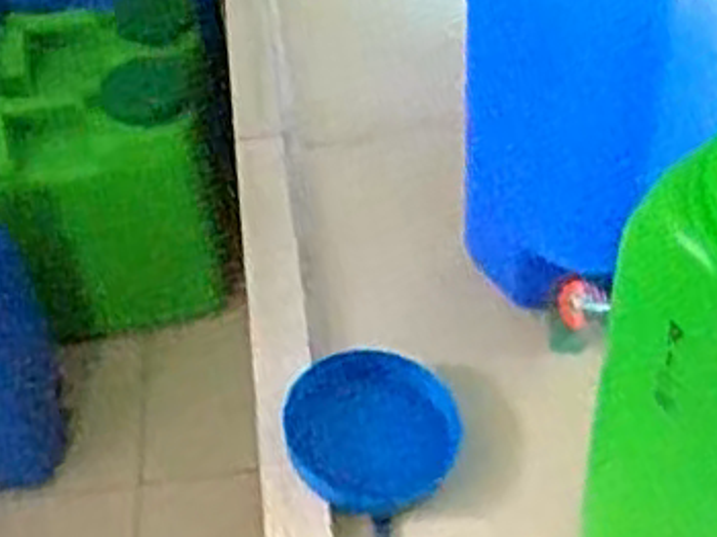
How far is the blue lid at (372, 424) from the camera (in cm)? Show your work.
Endpoints: (283, 432), (463, 432)
Real span ~ 13.1 cm
Apparent span = 463 - 283 = 180 px
Focal length ~ 1150 px
Depth = focal length * real span / apparent span = 1150 * 13.1 / 180 = 83.7 cm
